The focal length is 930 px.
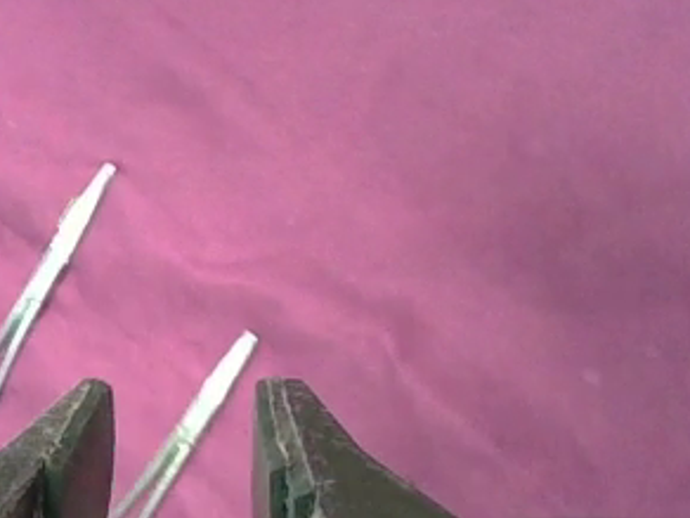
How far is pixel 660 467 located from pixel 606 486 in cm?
1.4

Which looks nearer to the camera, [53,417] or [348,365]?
[53,417]

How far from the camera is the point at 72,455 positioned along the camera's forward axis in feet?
0.342

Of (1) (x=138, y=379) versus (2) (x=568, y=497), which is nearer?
(2) (x=568, y=497)

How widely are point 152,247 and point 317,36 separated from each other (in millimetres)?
86

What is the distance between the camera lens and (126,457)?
12.05 inches

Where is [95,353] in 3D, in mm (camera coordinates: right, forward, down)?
(-86, 312, 33)

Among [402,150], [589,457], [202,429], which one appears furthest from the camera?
[202,429]

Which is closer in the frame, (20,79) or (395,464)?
(395,464)

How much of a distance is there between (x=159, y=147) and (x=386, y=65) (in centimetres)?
8.0

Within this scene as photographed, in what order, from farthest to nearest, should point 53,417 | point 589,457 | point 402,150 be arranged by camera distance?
point 402,150, point 589,457, point 53,417

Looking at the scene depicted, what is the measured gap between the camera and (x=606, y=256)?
25.2 centimetres

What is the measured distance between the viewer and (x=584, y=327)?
0.254m

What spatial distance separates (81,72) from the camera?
317 mm

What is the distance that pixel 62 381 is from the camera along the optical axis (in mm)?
317

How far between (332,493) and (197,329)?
0.684ft

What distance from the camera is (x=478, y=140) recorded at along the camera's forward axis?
0.266 meters

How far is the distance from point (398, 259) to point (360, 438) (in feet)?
0.177

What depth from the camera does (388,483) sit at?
97 millimetres

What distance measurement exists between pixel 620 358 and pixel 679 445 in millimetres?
26

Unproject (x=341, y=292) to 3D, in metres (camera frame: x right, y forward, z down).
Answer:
(-0.002, 0.278, 0.010)

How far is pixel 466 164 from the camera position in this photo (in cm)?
26.7

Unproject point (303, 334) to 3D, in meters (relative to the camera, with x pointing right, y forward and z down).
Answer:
(-0.013, 0.282, 0.023)
